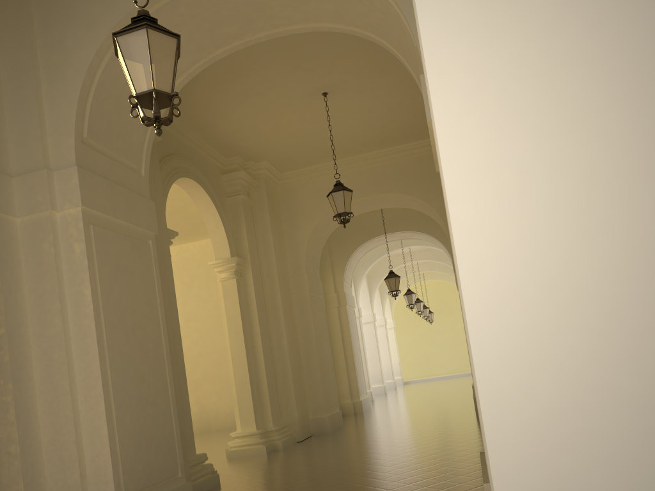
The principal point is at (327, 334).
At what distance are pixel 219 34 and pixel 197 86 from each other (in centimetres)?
315

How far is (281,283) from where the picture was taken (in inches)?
527

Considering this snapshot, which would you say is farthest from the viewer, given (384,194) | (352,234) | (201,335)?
(201,335)

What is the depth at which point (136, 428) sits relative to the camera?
611 cm

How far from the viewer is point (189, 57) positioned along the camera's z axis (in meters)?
6.72

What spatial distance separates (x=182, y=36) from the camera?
635cm

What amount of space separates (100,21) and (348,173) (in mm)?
8592

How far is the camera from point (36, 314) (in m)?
5.75

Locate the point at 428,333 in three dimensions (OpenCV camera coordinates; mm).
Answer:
(7119, -100, 39584)

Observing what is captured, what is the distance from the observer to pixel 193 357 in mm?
19664

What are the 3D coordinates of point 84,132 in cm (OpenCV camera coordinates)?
(-261, -217, 600)

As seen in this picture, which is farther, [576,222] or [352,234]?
[352,234]

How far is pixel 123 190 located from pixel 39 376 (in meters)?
2.32

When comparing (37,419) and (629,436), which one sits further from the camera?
(37,419)

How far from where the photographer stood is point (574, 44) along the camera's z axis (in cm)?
42

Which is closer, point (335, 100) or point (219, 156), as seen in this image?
point (335, 100)

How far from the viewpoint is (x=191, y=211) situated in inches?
645

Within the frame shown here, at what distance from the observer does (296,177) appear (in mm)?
14044

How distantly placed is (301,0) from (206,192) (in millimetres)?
5844

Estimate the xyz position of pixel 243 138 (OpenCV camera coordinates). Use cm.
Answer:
(-176, -411, 1172)

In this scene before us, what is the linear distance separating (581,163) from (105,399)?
585cm

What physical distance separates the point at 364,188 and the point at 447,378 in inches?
863

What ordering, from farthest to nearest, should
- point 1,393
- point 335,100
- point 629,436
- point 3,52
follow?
point 335,100, point 3,52, point 1,393, point 629,436
